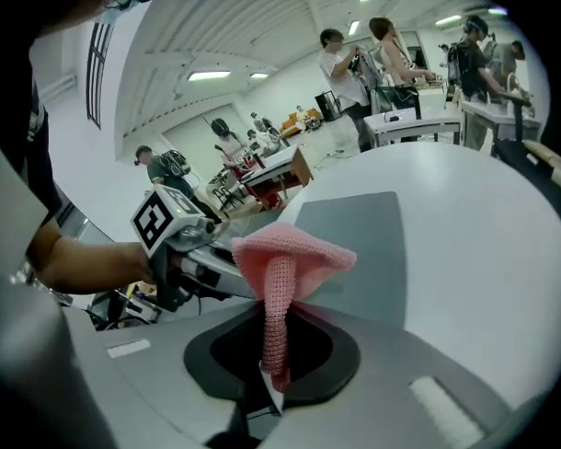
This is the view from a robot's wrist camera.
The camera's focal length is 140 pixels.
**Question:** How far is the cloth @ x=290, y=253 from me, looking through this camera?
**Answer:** It's roughly 88 mm from the lens.

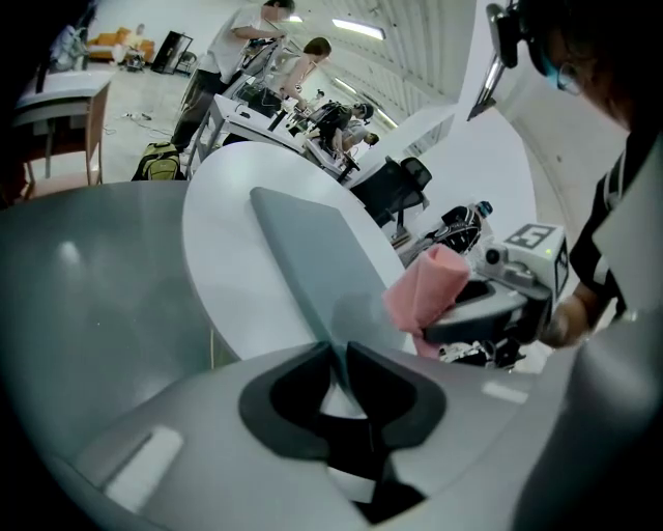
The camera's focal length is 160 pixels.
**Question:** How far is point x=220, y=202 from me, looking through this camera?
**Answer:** It's roughly 107 mm from the lens.

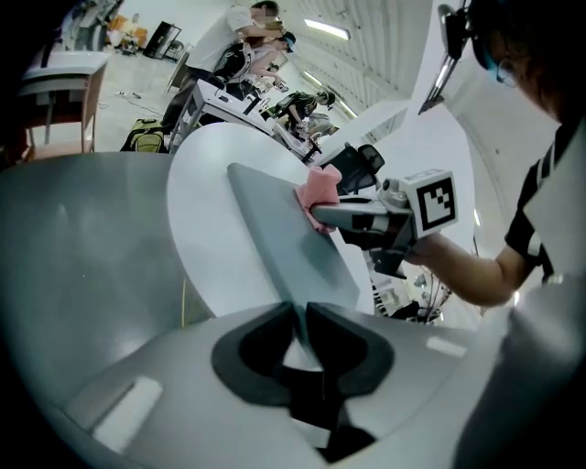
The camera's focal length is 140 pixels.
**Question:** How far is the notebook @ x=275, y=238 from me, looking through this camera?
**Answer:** It's roughly 134 mm from the lens.

